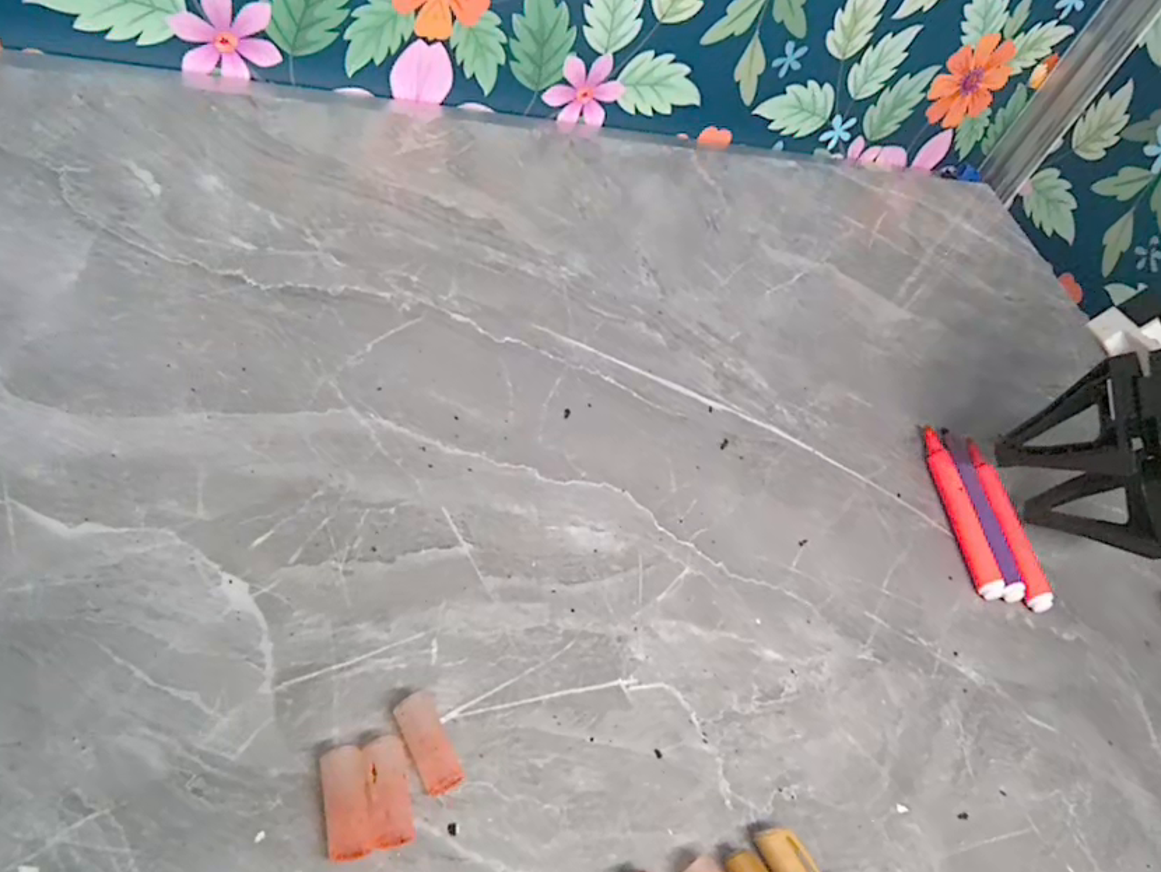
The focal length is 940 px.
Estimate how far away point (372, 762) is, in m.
0.36
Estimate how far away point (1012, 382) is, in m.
0.72
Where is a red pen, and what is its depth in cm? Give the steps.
Position in the image: (937, 458)
Edges: (926, 427), (995, 600)
Size in the image = sqrt((995 - 926)^2 + (600 - 427)^2) = 186 px
True size ≈ 11.7 cm
Distance = focal length * true size / size in the image = 940 * 11.7 / 186 = 59.1 cm
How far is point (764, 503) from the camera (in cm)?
53.6
